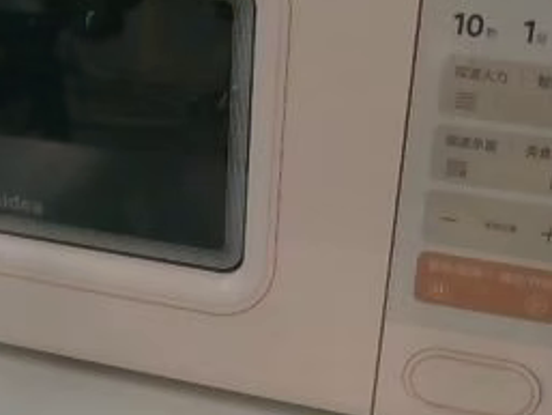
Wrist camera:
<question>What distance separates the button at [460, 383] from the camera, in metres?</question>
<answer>The z-distance from the camera to the button at [460, 383] is 0.359 metres.</answer>
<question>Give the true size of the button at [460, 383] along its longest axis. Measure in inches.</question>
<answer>The overall length of the button at [460, 383] works out to 2.2 inches.</answer>
